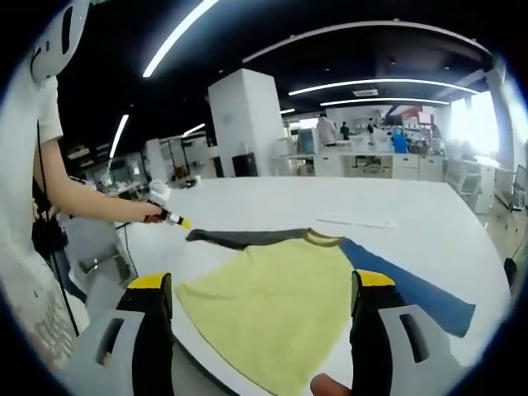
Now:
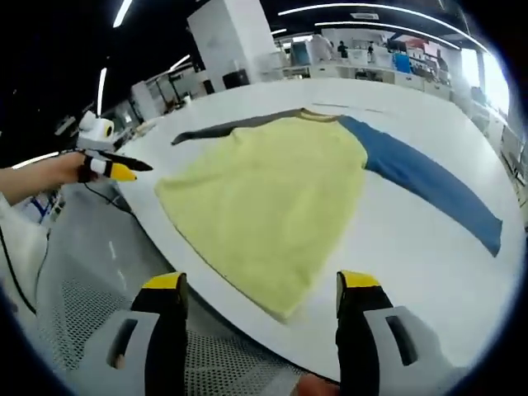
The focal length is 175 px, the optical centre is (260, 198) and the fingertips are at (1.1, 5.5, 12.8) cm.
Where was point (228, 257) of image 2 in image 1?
[248, 364]
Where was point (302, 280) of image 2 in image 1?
[301, 379]
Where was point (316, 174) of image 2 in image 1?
[316, 305]
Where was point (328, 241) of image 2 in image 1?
[321, 355]
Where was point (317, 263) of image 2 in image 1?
[313, 366]
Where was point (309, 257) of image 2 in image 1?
[307, 364]
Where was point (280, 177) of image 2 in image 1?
[287, 307]
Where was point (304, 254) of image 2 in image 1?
[304, 363]
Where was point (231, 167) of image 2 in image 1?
[247, 290]
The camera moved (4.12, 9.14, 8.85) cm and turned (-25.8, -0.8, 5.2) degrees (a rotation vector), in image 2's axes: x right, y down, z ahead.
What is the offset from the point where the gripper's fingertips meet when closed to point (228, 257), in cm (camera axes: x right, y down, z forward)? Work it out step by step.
Same point in image 1: (248, 364)
Lens distortion: too large to triangulate
Depth ≈ 19.0 cm
Right of the camera ≈ -3.6 cm
Down from the camera ≈ 6.7 cm
From the fingertips = (right, down, depth) - fingertips = (-3.6, 6.7, 19.0) - (1.1, 5.5, 12.8) = (-4.7, 1.2, 6.2) cm
Between the fingers? no
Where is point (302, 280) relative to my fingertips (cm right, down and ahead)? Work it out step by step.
Same point in image 1: (301, 379)
Lens distortion: too large to triangulate
Depth ≈ 15.0 cm
Right of the camera ≈ 3.9 cm
Down from the camera ≈ 7.8 cm
From the fingertips = (right, down, depth) - fingertips = (3.9, 7.8, 15.0) - (1.1, 5.5, 12.8) = (2.8, 2.3, 2.2) cm
Between the fingers? no
